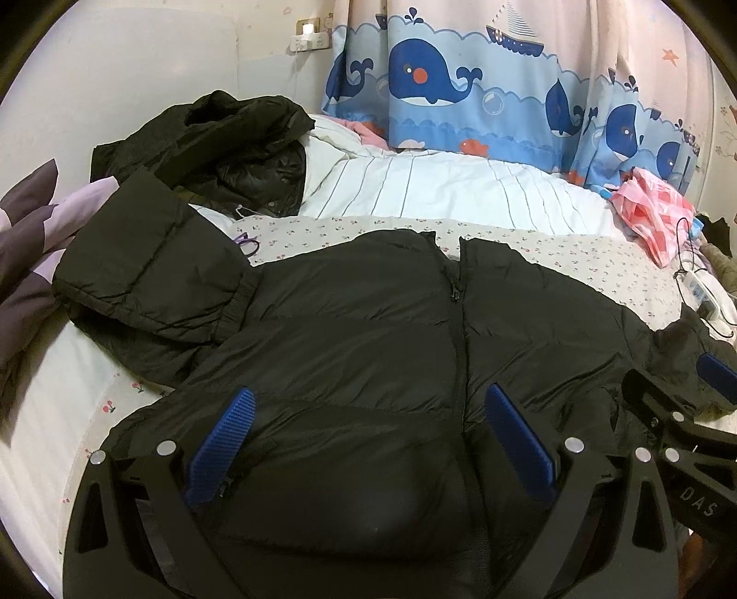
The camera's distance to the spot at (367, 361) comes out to 0.223 meters.
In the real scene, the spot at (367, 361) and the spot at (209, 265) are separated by 0.170 meters, point to point.
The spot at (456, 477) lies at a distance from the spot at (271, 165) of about 0.608 meters.
